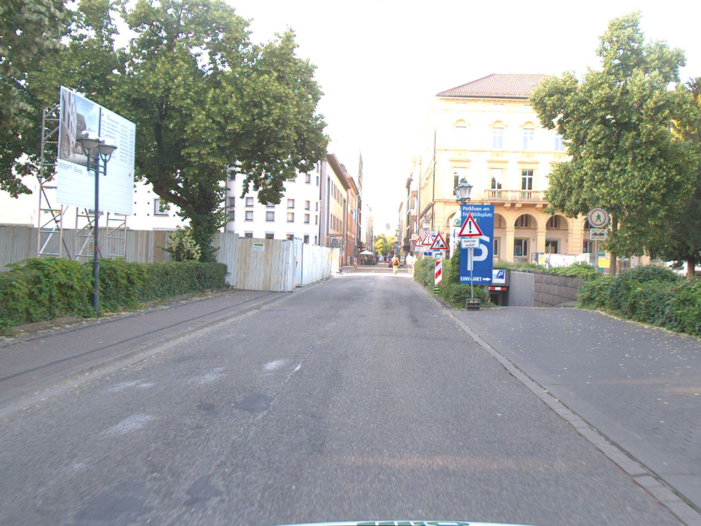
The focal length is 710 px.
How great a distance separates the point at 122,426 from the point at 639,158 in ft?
105

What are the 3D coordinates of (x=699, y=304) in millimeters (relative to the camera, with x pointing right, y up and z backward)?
(7490, -844, -14928)

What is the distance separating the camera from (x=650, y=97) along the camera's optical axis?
3247 centimetres

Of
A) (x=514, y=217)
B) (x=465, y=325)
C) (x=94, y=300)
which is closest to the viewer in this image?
(x=94, y=300)

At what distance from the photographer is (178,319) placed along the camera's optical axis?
16.0 meters

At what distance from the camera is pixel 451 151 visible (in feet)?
240

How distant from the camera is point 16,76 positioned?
11.3 meters

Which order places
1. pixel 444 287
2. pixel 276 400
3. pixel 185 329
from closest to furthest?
pixel 276 400 < pixel 185 329 < pixel 444 287

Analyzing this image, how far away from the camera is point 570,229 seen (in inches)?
2861

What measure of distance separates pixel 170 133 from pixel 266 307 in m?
8.39

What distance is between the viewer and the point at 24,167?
26959 mm

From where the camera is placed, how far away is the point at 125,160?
2049 centimetres

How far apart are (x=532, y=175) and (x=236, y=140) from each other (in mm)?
53269

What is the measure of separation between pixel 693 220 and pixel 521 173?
3559 cm

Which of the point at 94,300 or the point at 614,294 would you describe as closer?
the point at 94,300

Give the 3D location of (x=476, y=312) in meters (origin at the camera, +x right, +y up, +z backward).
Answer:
(3.78, -1.41, -21.23)

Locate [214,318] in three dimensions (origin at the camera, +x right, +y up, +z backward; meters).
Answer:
(-3.13, -1.23, -16.41)

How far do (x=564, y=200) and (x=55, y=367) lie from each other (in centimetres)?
3229

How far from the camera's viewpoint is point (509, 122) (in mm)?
72849

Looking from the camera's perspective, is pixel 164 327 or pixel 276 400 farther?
pixel 164 327

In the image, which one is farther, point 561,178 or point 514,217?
point 514,217

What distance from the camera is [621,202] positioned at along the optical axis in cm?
3275

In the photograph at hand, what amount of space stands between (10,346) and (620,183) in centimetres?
2927
